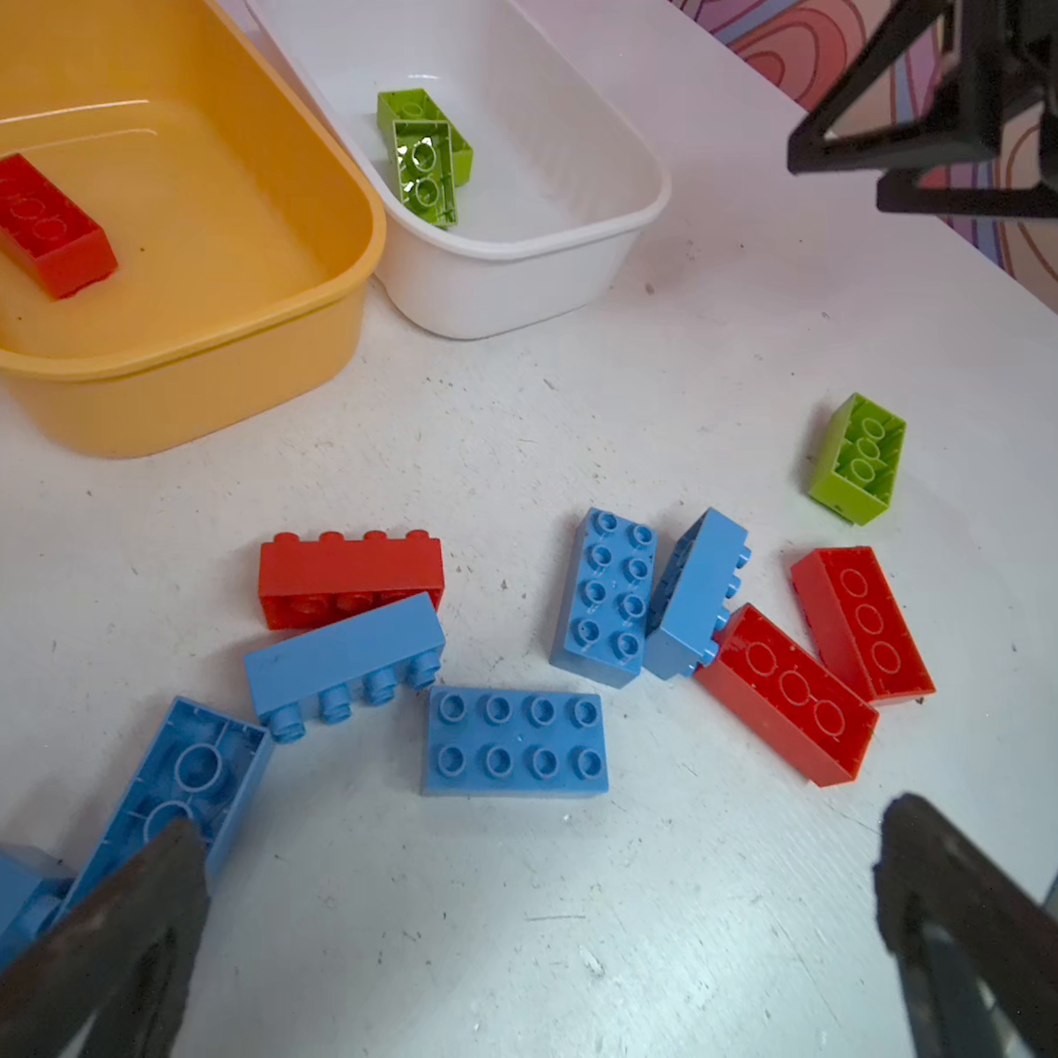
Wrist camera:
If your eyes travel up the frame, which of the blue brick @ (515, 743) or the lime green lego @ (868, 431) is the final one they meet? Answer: The lime green lego.
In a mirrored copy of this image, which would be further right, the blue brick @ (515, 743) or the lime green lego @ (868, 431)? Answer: The blue brick.
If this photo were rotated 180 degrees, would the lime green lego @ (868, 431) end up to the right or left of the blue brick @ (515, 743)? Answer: Left.
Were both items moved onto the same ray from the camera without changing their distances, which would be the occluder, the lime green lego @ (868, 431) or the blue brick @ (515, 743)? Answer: The blue brick.
